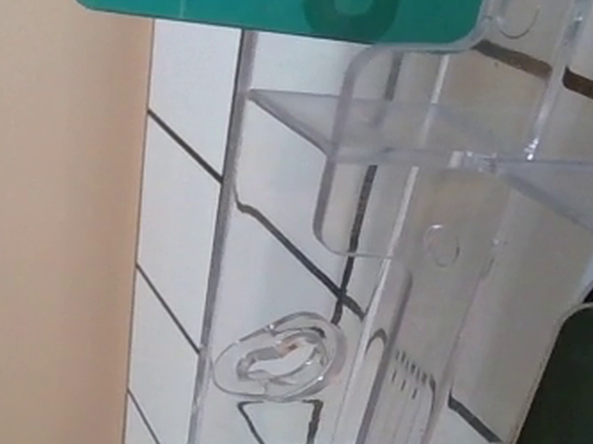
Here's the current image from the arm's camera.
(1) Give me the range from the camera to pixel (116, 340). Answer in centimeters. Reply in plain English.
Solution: Estimated at 49.4 cm.
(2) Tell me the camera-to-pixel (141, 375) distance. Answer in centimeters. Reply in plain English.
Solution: The depth is 45.9 cm.
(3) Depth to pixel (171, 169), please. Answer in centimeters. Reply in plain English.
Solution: It's 38.1 cm away.
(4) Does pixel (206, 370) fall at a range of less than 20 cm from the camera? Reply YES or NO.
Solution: NO.
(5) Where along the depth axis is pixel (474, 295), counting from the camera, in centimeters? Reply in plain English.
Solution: Depth: 19.7 cm.
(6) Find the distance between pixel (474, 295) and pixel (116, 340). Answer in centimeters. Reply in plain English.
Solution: That's roughly 35.1 cm.
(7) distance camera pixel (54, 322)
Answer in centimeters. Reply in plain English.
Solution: Somewhere near 46.7 cm.
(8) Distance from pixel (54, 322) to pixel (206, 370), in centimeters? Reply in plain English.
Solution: They're about 15.3 cm apart.
